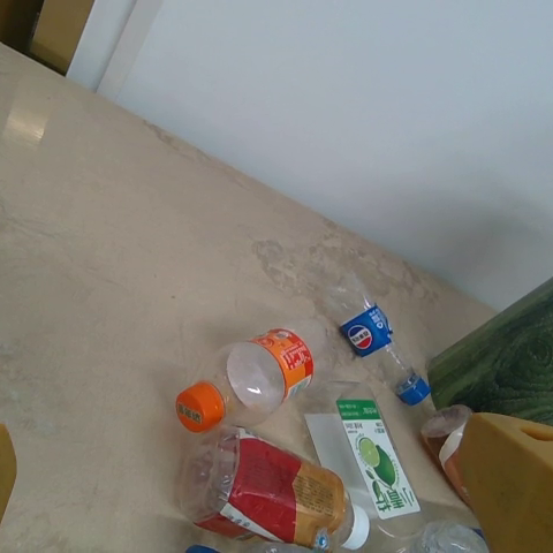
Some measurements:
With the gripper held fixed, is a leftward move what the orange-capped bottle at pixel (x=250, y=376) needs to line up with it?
yep
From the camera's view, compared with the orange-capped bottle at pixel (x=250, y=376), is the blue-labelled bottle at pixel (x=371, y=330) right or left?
right
